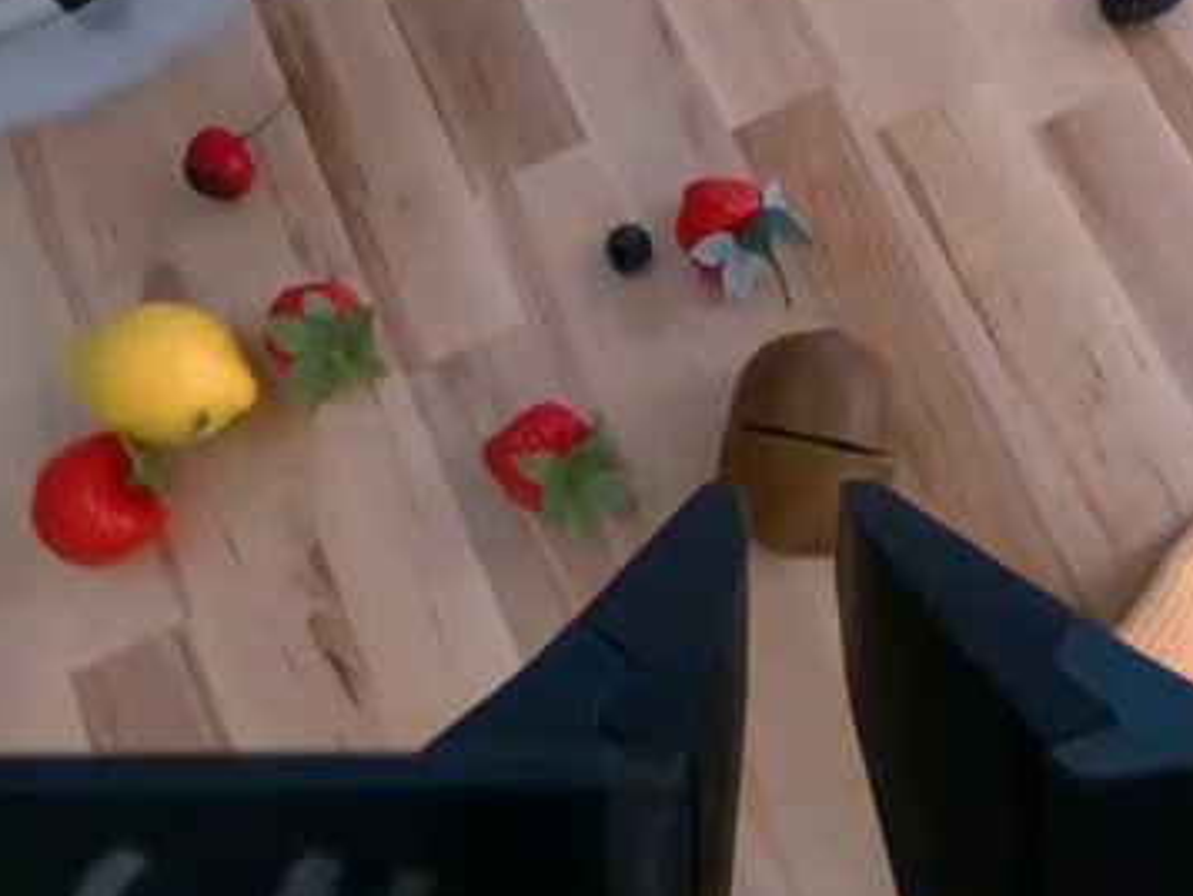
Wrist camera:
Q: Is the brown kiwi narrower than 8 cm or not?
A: Yes.
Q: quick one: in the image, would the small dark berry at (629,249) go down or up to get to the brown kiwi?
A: Down.
